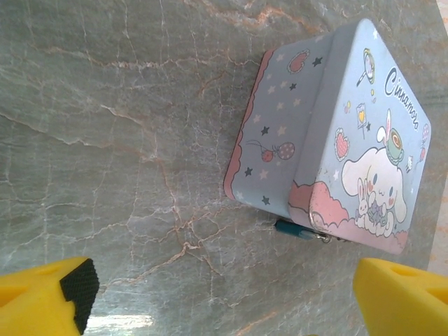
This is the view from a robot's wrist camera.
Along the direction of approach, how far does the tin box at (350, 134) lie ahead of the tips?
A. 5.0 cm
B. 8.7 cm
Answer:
B
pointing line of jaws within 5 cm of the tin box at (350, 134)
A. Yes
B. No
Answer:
B
